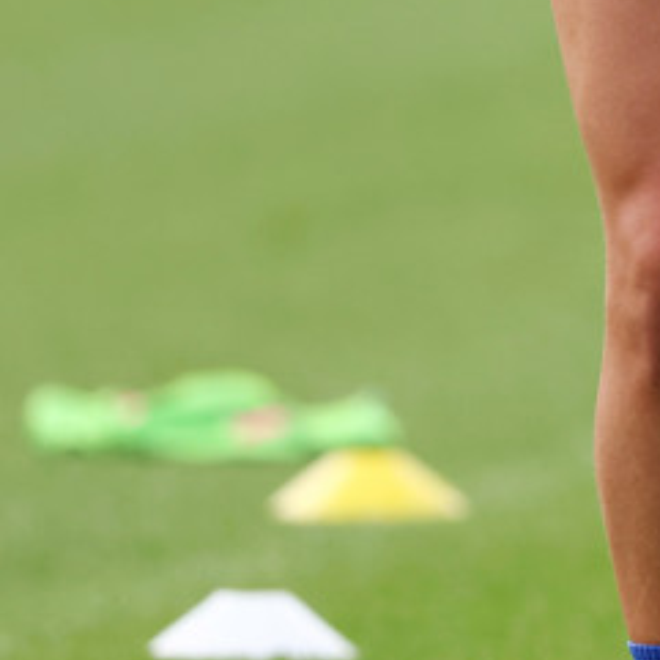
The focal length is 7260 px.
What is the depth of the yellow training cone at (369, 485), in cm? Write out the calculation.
Edges: (269, 499), (466, 497)
Physical span ≈ 30.0 cm
Apparent span = √((466 - 269)² + (499 - 497)²) = 197 px
Depth = focal length · physical span / apparent span = 7260 · 30.0 / 197 = 1105.6 cm
